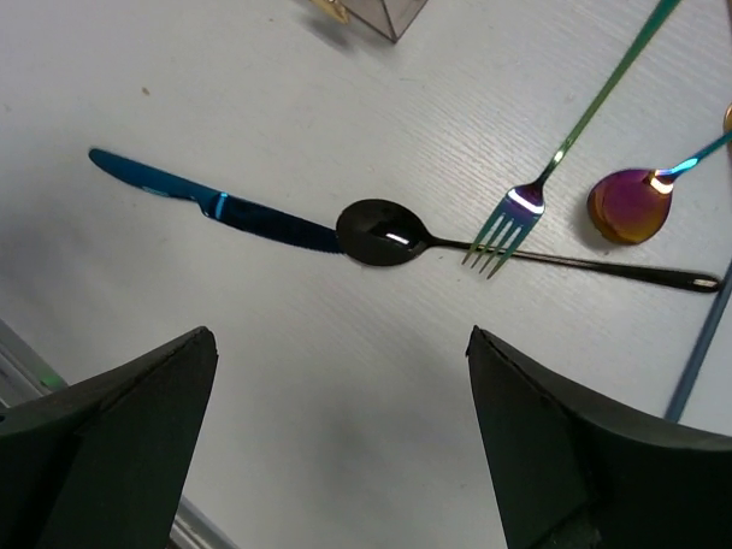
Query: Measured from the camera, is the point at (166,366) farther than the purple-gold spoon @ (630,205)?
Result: no
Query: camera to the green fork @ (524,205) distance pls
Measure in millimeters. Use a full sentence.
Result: From where the picture was taken, the green fork @ (524,205) is about 272 mm away.
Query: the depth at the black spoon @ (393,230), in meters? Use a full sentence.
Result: In camera coordinates, the black spoon @ (393,230) has a depth of 0.275 m.
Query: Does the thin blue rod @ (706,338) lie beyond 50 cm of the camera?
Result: no
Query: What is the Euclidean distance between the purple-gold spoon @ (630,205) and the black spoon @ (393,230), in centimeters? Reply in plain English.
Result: Straight-line distance, the purple-gold spoon @ (630,205) to the black spoon @ (393,230): 12.6 cm.
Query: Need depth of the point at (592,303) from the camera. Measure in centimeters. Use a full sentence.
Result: Relative to the camera, the point at (592,303) sits at a depth of 26.6 cm.
